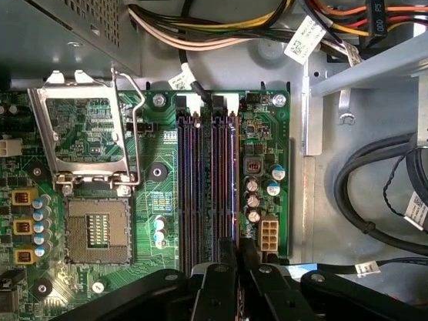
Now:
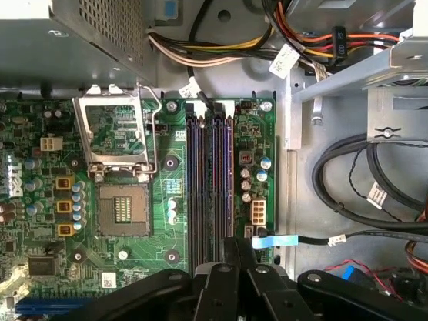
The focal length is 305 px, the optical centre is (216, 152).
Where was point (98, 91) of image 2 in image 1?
[62, 80]
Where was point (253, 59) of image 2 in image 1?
[262, 42]
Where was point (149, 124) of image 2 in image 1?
[130, 123]
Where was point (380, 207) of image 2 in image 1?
[421, 228]
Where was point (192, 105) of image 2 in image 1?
[184, 98]
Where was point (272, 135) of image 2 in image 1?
[285, 138]
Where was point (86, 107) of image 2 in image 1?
[48, 100]
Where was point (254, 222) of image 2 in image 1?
[263, 247]
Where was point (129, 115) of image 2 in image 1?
[106, 112]
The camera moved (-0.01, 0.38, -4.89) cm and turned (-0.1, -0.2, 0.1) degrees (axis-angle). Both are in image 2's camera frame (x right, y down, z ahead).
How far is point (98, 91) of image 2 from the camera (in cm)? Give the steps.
Match in image 1: (62, 80)
Lens distortion: small
Without the rotation = (62, 80) rotated by (0.1, 0.2, -0.1) degrees = (63, 80)
Parallax in x = 63 - 98 = -35 px
Pixels from centre = 63 - 216 = -153 px
Depth = (focal length * move right - pixels from centre * move ahead) / parallax = (305 * (-0.01) - (-153) * (-4.89)) / (-35) = (-3.05 - 748.17) / (-35) = -751.22 / (-35) = 21.5 cm
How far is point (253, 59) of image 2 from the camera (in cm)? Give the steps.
Match in image 1: (262, 42)
Lens distortion: small
Without the rotation = (262, 42) rotated by (0.1, 0.2, -0.1) degrees = (263, 41)
Parallax in y = 41 - 59 = -18 px
Pixels from centre = 41 - 152 = -111 px
Depth = (focal length * move down - pixels from centre * move ahead) / parallax = (305 * 0.38 - (-111) * (-4.89)) / (-18) = (115.9 - 542.79) / (-18) = -426.89 / (-18) = 23.7 cm
